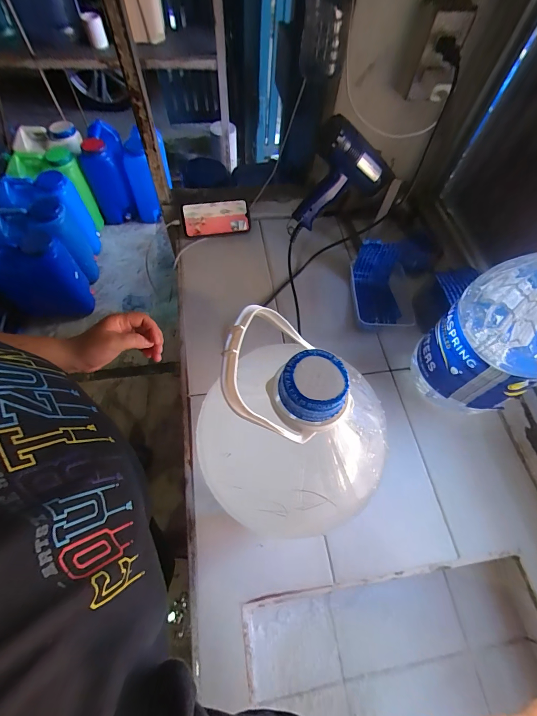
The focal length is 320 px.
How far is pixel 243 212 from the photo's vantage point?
72.9 cm

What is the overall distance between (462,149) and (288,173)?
38.7 centimetres

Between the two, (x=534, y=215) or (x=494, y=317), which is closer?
(x=494, y=317)

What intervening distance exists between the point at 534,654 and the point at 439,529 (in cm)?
22.8

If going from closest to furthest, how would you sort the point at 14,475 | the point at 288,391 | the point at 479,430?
the point at 288,391 < the point at 14,475 < the point at 479,430

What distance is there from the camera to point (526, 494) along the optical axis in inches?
22.33

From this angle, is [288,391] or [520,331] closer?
[288,391]

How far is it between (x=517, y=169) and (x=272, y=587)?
0.95 meters

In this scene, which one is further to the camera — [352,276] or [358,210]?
[358,210]

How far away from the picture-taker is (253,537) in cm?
48.7

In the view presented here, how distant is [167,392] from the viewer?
1.36 meters

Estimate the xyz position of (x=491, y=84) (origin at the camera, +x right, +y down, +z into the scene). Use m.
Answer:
(0.427, -0.524, 0.614)

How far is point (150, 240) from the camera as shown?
5.514 feet

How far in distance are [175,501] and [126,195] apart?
4.685ft

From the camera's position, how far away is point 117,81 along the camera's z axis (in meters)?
1.65

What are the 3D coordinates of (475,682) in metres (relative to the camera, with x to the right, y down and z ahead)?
(0.301, 0.472, 0.467)

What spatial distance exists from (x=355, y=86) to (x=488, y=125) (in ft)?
1.19

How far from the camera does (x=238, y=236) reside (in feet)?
2.45

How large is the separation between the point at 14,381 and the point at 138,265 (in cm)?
156.2

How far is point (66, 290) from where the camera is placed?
4.480ft

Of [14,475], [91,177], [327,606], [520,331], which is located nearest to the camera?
[14,475]

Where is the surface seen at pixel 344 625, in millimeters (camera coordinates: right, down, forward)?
(116, 410, 492)

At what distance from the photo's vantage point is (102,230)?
1.69 meters
